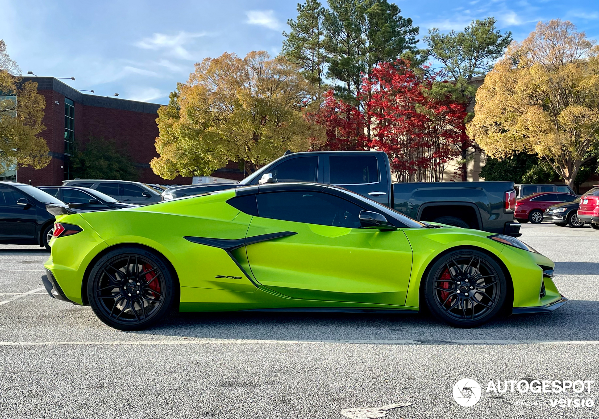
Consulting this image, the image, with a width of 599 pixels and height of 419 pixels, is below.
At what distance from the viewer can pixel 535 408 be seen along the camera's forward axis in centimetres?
302

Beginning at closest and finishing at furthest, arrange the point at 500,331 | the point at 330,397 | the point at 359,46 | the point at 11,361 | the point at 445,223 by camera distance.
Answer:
the point at 330,397 → the point at 11,361 → the point at 500,331 → the point at 445,223 → the point at 359,46

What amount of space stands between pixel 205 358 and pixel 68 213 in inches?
92.2

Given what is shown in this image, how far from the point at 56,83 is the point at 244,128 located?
918 inches

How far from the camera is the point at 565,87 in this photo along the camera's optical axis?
2891 cm

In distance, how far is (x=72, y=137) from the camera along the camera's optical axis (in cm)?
5038

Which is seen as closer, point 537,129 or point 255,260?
point 255,260

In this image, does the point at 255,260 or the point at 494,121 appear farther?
the point at 494,121

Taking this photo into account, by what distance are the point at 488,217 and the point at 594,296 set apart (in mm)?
2292

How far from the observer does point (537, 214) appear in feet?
78.2

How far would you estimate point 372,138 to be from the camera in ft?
132

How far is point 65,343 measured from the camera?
438 cm

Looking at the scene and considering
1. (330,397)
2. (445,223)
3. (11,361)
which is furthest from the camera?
(445,223)

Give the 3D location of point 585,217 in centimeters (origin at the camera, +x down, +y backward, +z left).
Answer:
(26, -1684, -923)

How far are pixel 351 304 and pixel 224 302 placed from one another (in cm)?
116

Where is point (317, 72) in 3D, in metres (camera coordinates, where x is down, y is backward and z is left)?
(-12.37, -47.22, -1.65)

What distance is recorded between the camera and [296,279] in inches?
187

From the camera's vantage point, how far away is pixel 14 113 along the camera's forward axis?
37.4 meters

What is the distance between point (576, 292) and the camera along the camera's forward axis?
6609mm

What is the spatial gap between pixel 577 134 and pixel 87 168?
40782 millimetres

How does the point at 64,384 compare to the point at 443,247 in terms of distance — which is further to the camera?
the point at 443,247

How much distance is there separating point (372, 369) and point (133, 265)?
7.81 feet

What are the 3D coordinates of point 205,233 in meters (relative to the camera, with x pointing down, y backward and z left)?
(0.23, -4.84, 0.87)
